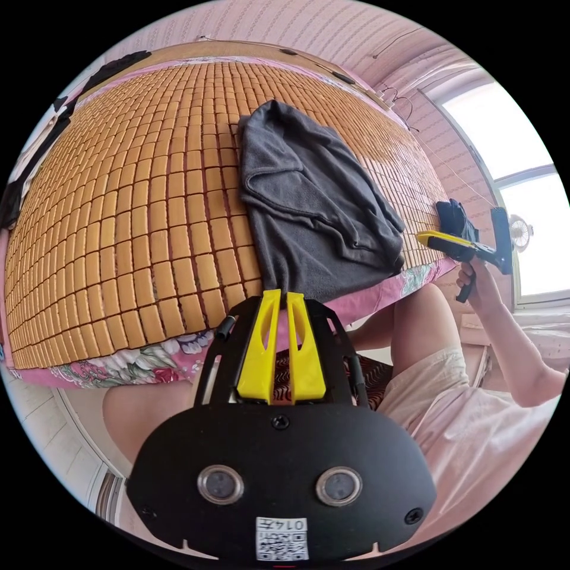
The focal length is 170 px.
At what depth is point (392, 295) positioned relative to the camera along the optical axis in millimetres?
385

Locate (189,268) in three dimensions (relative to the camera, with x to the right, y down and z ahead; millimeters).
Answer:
(-130, -29, 202)

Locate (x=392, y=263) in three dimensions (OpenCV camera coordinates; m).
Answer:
(0.228, -0.058, 0.317)

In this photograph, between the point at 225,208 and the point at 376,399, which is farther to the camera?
the point at 376,399

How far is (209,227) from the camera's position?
0.713 ft

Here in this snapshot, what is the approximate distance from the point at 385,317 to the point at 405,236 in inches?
13.75

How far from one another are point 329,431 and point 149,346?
245 millimetres

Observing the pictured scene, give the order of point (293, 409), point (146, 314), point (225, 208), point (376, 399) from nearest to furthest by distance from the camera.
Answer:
1. point (293, 409)
2. point (146, 314)
3. point (225, 208)
4. point (376, 399)

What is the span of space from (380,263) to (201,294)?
331 mm

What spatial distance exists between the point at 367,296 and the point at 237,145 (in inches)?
15.67

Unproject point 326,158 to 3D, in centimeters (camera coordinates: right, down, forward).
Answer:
(8.3, -27.4, 28.0)

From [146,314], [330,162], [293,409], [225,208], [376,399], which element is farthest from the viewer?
[376,399]

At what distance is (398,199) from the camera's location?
41.6cm

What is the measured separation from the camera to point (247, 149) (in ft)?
0.73

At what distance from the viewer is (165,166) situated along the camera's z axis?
188mm

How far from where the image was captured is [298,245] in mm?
252

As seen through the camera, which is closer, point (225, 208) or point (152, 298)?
point (152, 298)

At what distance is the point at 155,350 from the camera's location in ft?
0.59

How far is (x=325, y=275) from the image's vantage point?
0.875ft

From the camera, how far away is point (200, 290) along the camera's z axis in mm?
206

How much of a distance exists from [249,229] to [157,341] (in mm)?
204

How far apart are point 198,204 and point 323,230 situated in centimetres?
20.6
